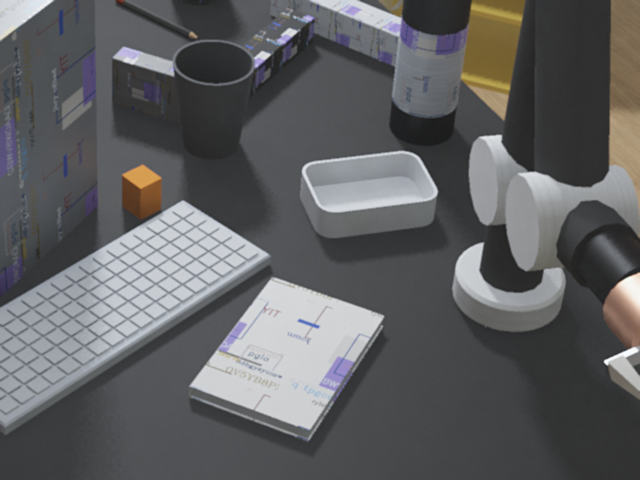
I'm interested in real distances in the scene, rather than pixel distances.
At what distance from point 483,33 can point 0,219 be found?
2.093m

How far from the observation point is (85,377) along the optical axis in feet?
5.349

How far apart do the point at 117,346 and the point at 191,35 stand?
582mm

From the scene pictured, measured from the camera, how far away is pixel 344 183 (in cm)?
190.9

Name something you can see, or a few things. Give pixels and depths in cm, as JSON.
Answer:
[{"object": "block", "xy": [141, 192], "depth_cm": 181.6}, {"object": "keyboard", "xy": [114, 306], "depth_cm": 170.1}]

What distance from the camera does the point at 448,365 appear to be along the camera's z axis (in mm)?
1693

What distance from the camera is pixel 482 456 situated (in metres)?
1.598

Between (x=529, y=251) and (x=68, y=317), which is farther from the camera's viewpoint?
(x=68, y=317)

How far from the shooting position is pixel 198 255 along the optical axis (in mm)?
1772

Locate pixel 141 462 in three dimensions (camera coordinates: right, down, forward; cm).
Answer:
(-16.3, 20.3, 156.3)

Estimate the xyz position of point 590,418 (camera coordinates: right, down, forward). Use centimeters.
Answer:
(26.0, 17.2, 164.8)

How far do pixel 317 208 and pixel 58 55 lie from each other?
0.333 meters

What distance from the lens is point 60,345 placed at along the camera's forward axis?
1.652m

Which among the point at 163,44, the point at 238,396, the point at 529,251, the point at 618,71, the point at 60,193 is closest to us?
the point at 529,251

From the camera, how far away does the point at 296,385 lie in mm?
1634

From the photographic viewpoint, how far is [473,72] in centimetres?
349.4

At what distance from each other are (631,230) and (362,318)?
34.7 centimetres
